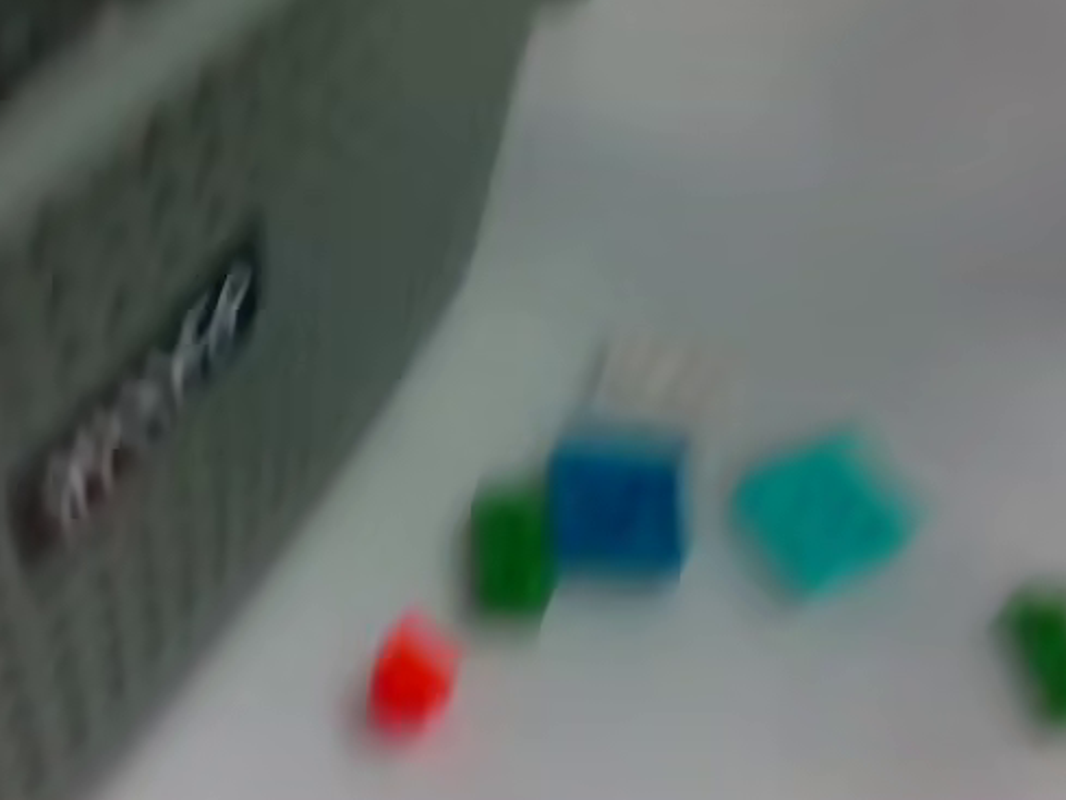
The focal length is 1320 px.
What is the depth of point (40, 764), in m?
0.226
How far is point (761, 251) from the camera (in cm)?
35.5
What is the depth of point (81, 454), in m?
0.185
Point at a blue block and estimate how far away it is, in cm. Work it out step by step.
Position in the image: (825, 515)
Endpoints: (779, 456), (868, 571)
Size in the image = √((868 - 779)² + (571 - 456)²) = 145 px
Actual size ≈ 3.3 cm
Distance = focal length × actual size / size in the image = 1320 × 3.3 / 145 = 30.0 cm
